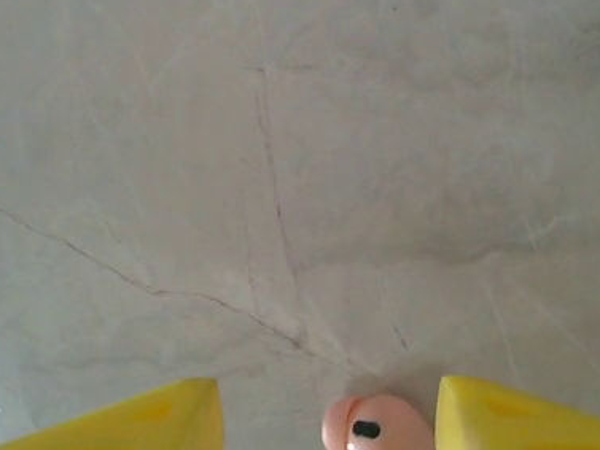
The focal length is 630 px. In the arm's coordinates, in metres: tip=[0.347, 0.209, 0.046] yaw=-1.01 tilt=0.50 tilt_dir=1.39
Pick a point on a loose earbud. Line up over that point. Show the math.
Loose earbud: pixel (368, 436)
Going straight down, the gripper lands at: (389, 331)
Gap right in the image ≈ -0.004 m
Gap up in the image ≈ -0.021 m
Image right, in the arm's axes = (cos(yaw), sin(yaw)) = (cos(-1.01), sin(-1.01)) = (0.532, -0.847)
Image up, in the arm's axes = (-sin(yaw), cos(yaw)) = (0.847, 0.532)
Move = gap right × image right + gap up × image up = -0.004 × (0.532, -0.847) + (-0.021) × (0.847, 0.532) = (-0.020, -0.008) m
Goal = tip + move = (0.347, 0.209) + (-0.020, -0.008) = (0.327, 0.201) m
Distance to move = √((-0.020)² + (-0.008)²) = 0.022 m
Already lined up (within 0.02 m)? 0.022 ≥ 0.02, so no
